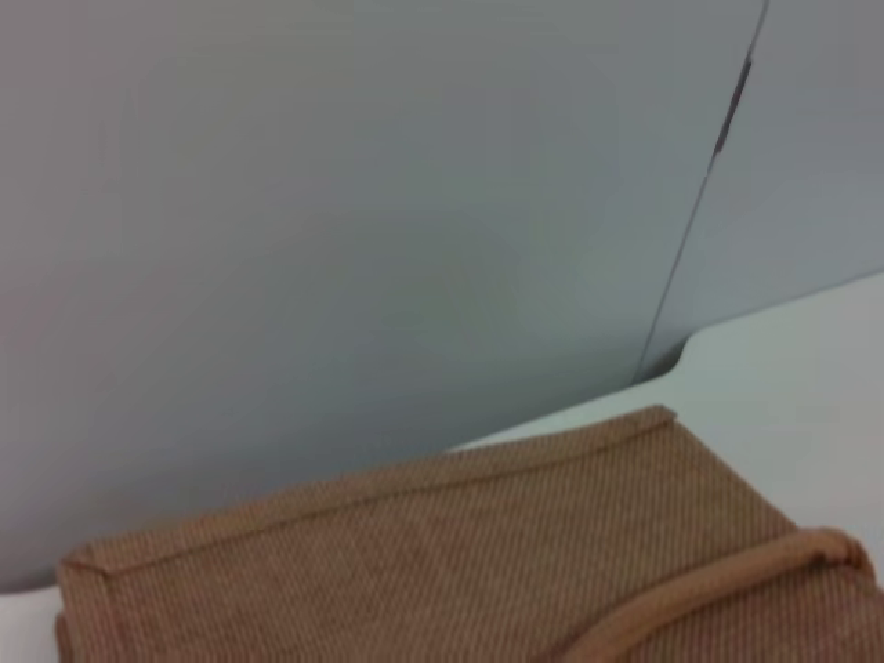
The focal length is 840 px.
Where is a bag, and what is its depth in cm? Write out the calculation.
Pixel: (456, 553)
Edge pixels: (131, 534), (846, 534)
Size in pixels = 846 - 131 = 715 px
Physical size: about 25.1 cm
Depth = focal length * physical size / size in pixels = 840 * 25.1 / 715 = 29.5 cm
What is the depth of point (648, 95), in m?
0.350
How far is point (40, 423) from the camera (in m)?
0.281
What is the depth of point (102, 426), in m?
0.294
